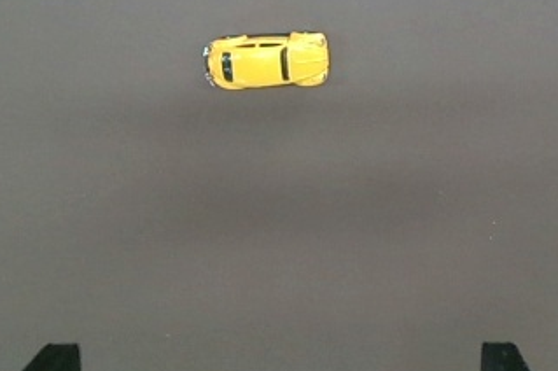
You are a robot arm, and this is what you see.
Operator: need width of the yellow beetle car at column 247, row 62
In inches, please.
Robot: 1.8 inches
Operator: Give the true size of the yellow beetle car at column 247, row 62 along its longest axis. In inches, please.
Robot: 4.2 inches
Operator: How far from the camera would you say the yellow beetle car at column 247, row 62 is? In inches, please.
Robot: 23.0 inches
